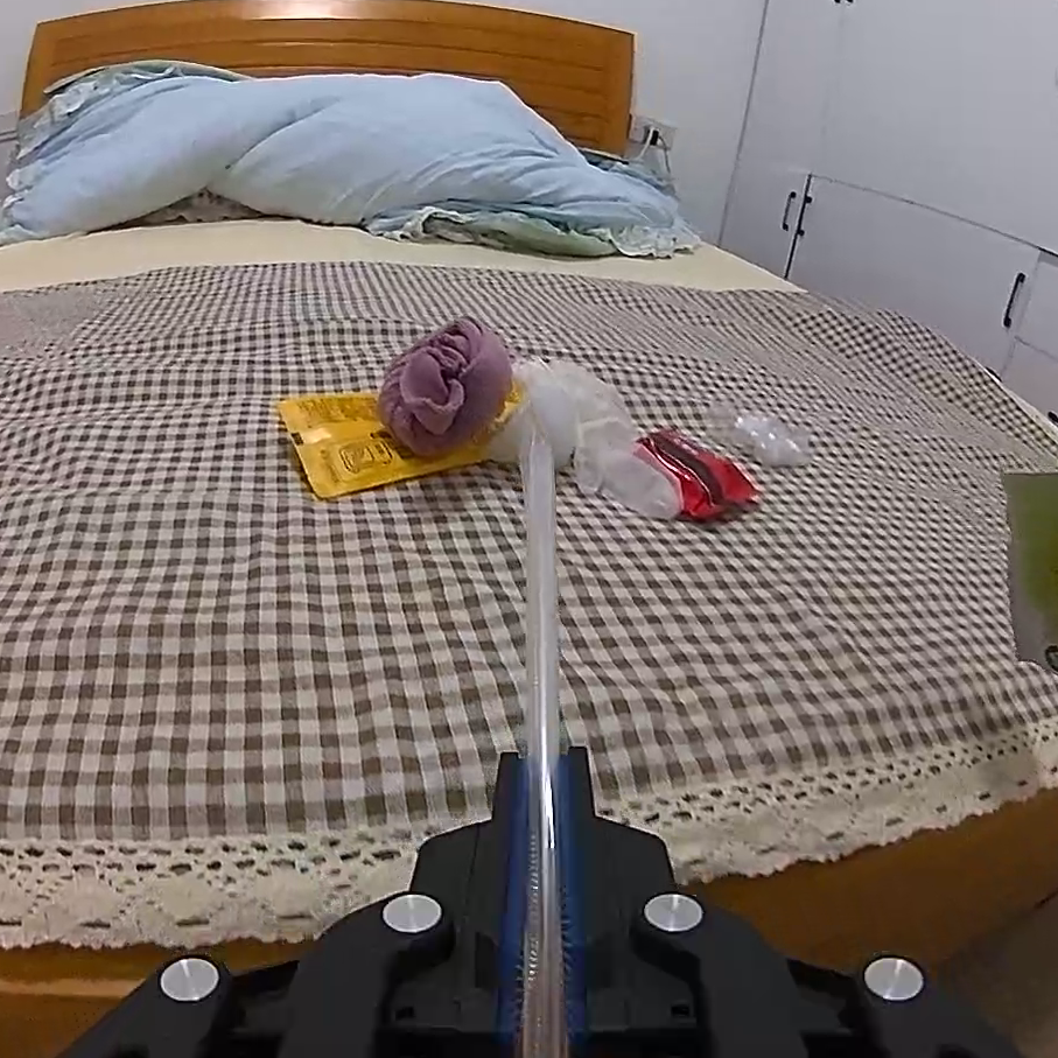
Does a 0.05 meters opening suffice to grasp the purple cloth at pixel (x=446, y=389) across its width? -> Nope.
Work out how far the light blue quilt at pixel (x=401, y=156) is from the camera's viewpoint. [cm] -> Its depth is about 104.5 centimeters.
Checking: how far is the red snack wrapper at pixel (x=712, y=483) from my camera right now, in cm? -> The depth is 41.0 centimeters.
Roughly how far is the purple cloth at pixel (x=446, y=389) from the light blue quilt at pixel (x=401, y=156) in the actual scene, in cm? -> 96.2 centimeters
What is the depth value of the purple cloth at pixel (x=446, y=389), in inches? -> It's 14.0 inches away.
